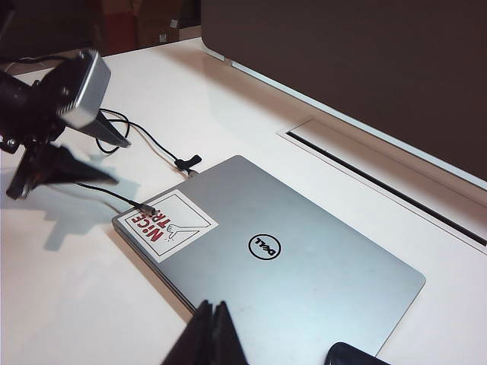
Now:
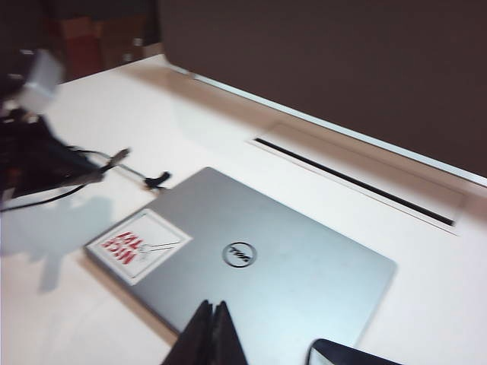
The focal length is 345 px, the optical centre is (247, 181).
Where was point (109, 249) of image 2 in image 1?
[139, 224]
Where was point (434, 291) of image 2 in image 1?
[460, 309]
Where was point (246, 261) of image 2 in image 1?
[270, 254]
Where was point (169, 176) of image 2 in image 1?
[200, 159]
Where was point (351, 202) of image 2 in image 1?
[380, 208]
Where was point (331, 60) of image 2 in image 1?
[376, 61]
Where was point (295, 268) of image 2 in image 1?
[320, 267]
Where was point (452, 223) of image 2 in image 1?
[483, 242]
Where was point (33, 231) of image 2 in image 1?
[64, 198]
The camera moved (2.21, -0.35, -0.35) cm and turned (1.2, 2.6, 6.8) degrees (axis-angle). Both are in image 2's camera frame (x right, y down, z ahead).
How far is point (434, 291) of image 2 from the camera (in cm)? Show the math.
Match in image 1: (460, 309)
Lens distortion: small
Corrected for the turn = (460, 309) rotated by (-1.2, -2.6, -6.8) degrees = (454, 289)
Disparity in x = 454 - 434 = 20 px
Pixels from centre = 454 - 247 = 207 px
Depth = (focal length * move right - pixels from centre * move ahead) / disparity = (345 * 2.21 - 207 * (-0.35)) / 20 = (762.45 - (-72.45)) / 20 = 834.9 / 20 = 41.7 cm
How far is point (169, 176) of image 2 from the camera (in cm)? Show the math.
Match in image 1: (200, 159)
Lens distortion: small
Corrected for the turn = (200, 159) rotated by (-1.2, -2.6, -6.8) degrees = (182, 173)
Disparity in x = 182 - 169 = 13 px
Pixels from centre = 182 - 247 = -65 px
Depth = (focal length * move right - pixels from centre * move ahead) / disparity = (345 * 2.21 - (-65) * (-0.35)) / 13 = (762.45 - 22.75) / 13 = 739.7 / 13 = 56.9 cm
